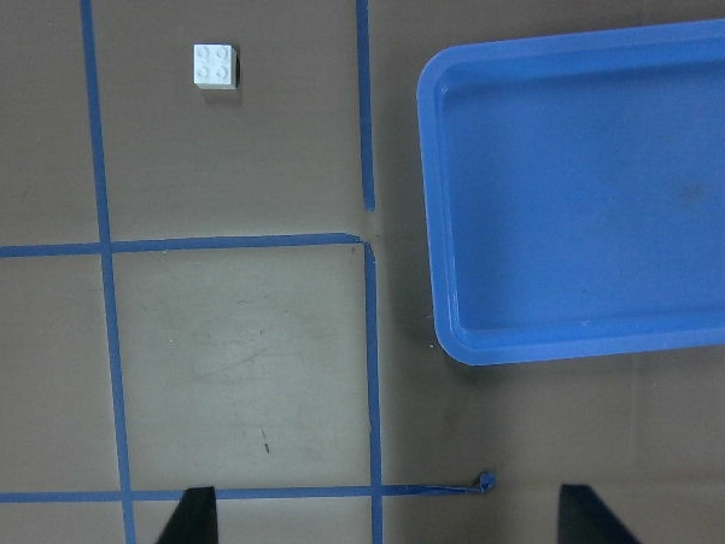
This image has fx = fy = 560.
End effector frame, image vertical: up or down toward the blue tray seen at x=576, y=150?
up
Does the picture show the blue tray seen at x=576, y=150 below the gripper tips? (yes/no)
no
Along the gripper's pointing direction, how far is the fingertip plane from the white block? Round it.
roughly 0.34 m
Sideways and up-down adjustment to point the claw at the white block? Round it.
left 0.13 m, up 0.22 m
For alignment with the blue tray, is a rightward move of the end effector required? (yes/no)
yes
